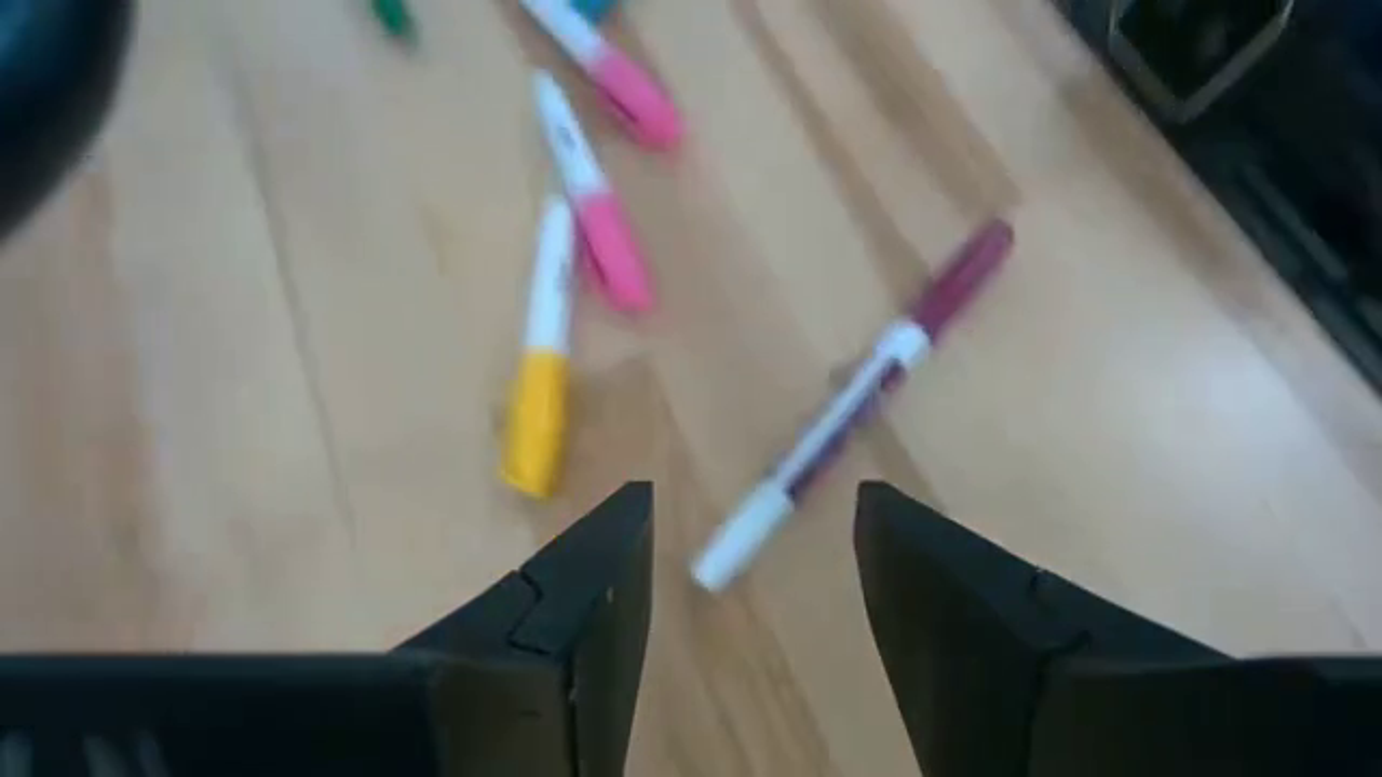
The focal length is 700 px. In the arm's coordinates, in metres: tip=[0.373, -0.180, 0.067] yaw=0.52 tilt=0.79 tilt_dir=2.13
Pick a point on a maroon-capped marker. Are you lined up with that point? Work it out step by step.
Maroon-capped marker: at (866, 393)
Going straight down, the gripper lands at: (750, 595)
Gap right in the picture ≈ 0.032 m
Gap up in the picture ≈ 0.051 m
Picture right, in the arm's axes = (cos(yaw), sin(yaw)) = (cos(0.52), sin(0.52)) = (0.868, 0.497)
Picture up, in the arm's axes = (-sin(yaw), cos(yaw)) = (-0.497, 0.868)
Move = gap right * picture right + gap up * picture up = 0.032 * (0.868, 0.497) + 0.051 * (-0.497, 0.868) = (0.002, 0.060) m
Target = tip + move = (0.373, -0.180) + (0.002, 0.060) = (0.375, -0.120) m
Length of the move = sqrt(0.002^2 + 0.060^2) = 0.060 m
Lined up (within 0.02 m)? 0.060 >= 0.02, so no
